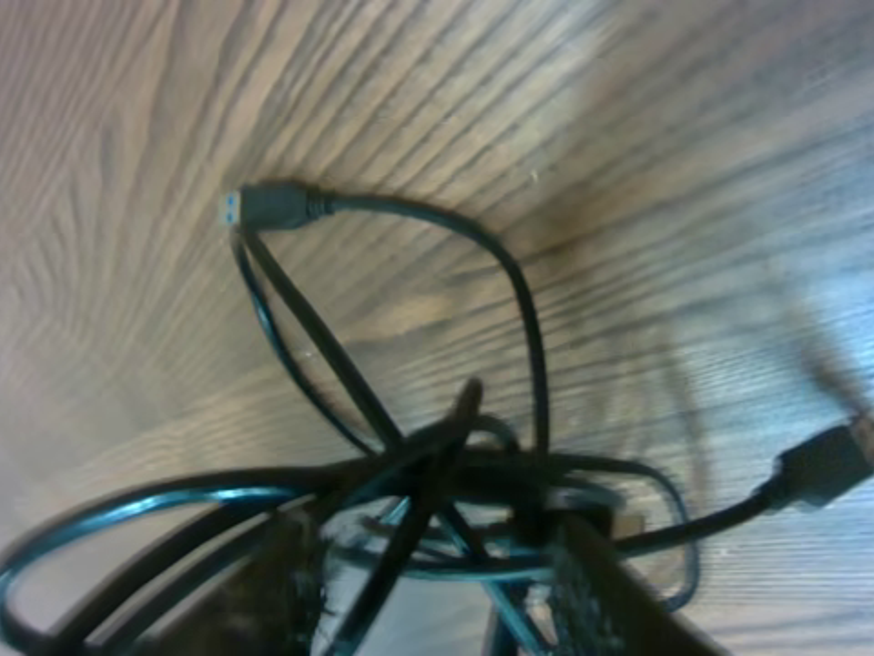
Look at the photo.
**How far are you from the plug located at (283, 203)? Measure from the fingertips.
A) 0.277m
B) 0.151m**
B) 0.151m

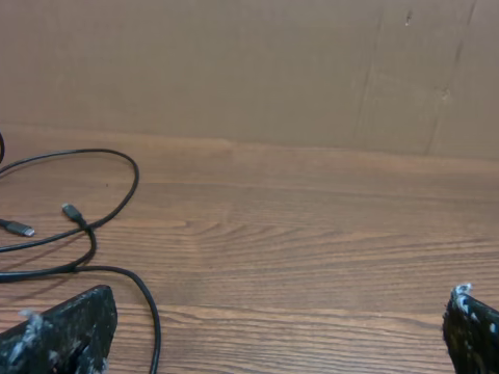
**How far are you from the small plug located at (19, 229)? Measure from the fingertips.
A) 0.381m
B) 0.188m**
A) 0.381m

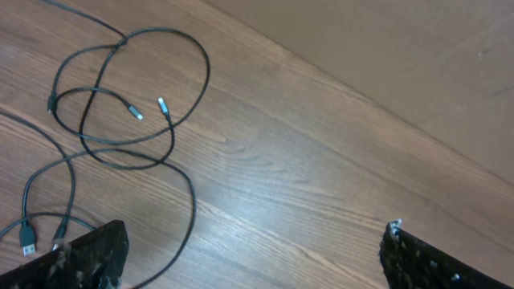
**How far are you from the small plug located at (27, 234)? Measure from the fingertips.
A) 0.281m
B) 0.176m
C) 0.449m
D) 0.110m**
C) 0.449m

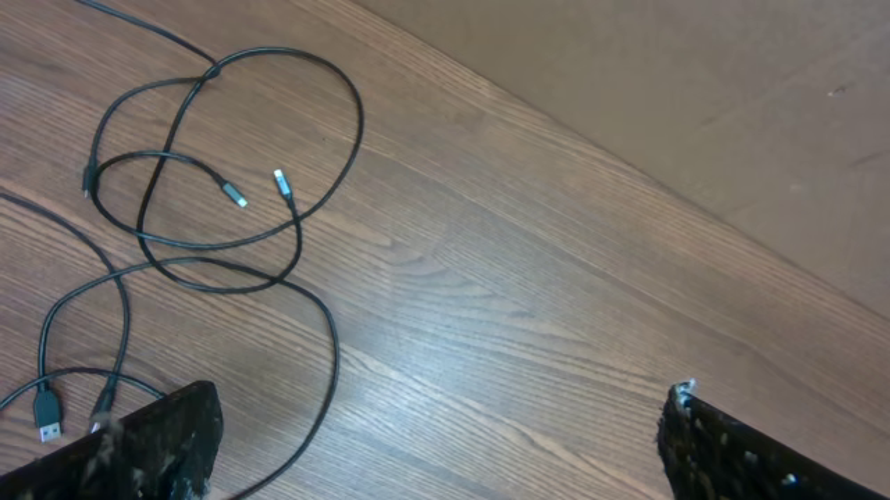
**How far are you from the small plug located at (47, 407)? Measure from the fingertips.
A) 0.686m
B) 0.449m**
B) 0.449m

